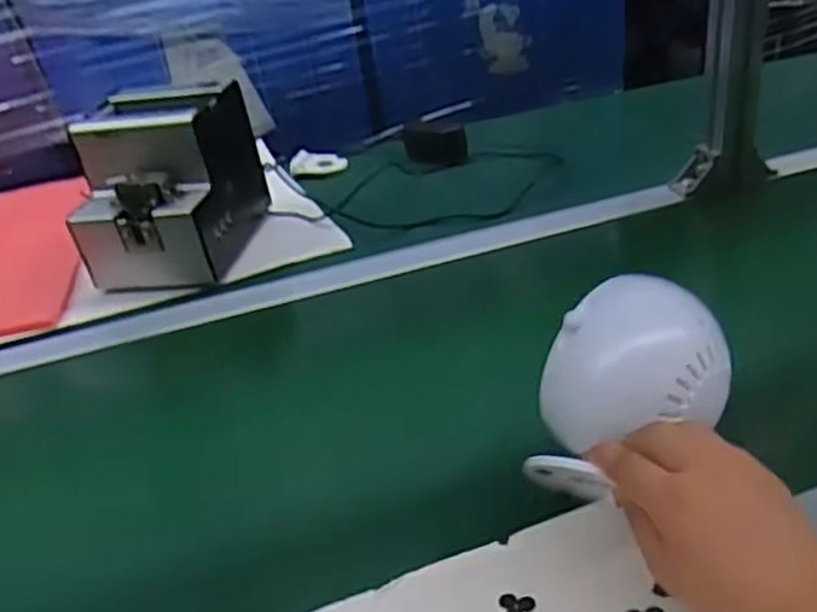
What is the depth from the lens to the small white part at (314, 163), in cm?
99.6
